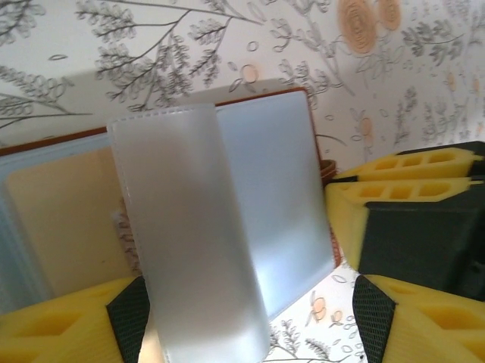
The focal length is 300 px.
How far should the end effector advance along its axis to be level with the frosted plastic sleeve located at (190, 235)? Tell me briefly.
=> About 1.2 cm, forward only.
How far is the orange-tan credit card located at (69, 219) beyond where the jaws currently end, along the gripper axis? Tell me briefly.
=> Around 1.4 cm to go.
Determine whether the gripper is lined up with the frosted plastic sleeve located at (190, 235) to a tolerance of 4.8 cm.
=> Yes
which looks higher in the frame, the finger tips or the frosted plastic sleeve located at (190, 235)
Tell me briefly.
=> The frosted plastic sleeve located at (190, 235) is higher in the frame.
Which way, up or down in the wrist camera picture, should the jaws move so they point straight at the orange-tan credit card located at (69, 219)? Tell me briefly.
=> That's a move up.
